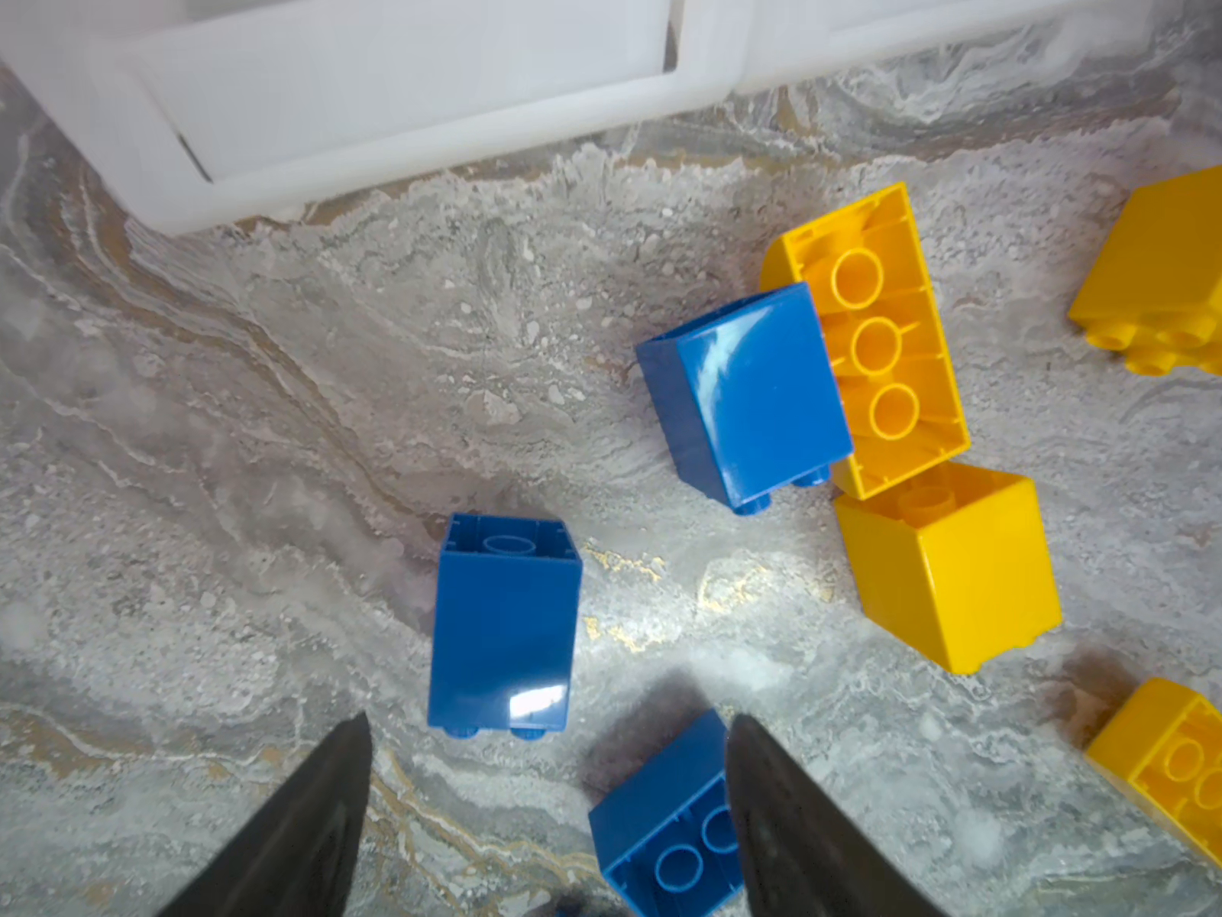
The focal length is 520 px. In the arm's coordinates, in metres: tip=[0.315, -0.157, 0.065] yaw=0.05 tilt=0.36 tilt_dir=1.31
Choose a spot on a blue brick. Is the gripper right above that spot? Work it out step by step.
Blue brick: pixel (664, 832)
Where the gripper would land: (537, 670)
Error right in the image ≈ 0.036 m
Error up in the image ≈ -0.054 m
Image right, in the arm's axes = (cos(yaw), sin(yaw)) = (cos(0.05), sin(0.05)) = (0.999, 0.050)
Image up, in the arm's axes = (-sin(yaw), cos(yaw)) = (-0.050, 0.999)
Move = error right · image right + error up · image up = 0.036 · (0.999, 0.050) + (-0.054) · (-0.050, 0.999) = (0.039, -0.052) m
Target = tip + move = (0.315, -0.157) + (0.039, -0.052) = (0.354, -0.209) m
Distance to move = √(0.039² + (-0.052)²) = 0.065 m
Lined up (within 0.02 m)? 0.065 ≥ 0.02, so no
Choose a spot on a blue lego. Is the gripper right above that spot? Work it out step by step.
Blue lego: pixel (511, 562)
Where the gripper would land: (537, 670)
Error right in the image ≈ -0.006 m
Error up in the image ≈ 0.024 m
Image right, in the arm's axes = (cos(yaw), sin(yaw)) = (cos(0.05), sin(0.05)) = (0.999, 0.050)
Image up, in the arm's axes = (-sin(yaw), cos(yaw)) = (-0.050, 0.999)
Move = error right · image right + error up · image up = -0.006 · (0.999, 0.050) + 0.024 · (-0.050, 0.999) = (-0.007, 0.024) m
Target = tip + move = (0.315, -0.157) + (-0.007, 0.024) = (0.308, -0.133) m
Distance to move = √((-0.007)² + 0.024²) = 0.025 m
Lined up (within 0.02 m)? 0.025 ≥ 0.02, so no
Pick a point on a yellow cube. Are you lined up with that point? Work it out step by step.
Yellow cube: pixel (944, 542)
Where the gripper would land: (537, 670)
Error right in the image ≈ 0.098 m
Error up in the image ≈ 0.025 m
Image right, in the arm's axes = (cos(yaw), sin(yaw)) = (cos(0.05), sin(0.05)) = (0.999, 0.050)
Image up, in the arm's axes = (-sin(yaw), cos(yaw)) = (-0.050, 0.999)
Move = error right · image right + error up · image up = 0.098 · (0.999, 0.050) + 0.025 · (-0.050, 0.999) = (0.097, 0.030) m
Target = tip + move = (0.315, -0.157) + (0.097, 0.030) = (0.412, -0.127) m
Distance to move = √(0.097² + 0.030²) = 0.102 m
Lined up (within 0.02 m)? 0.102 ≥ 0.02, so no
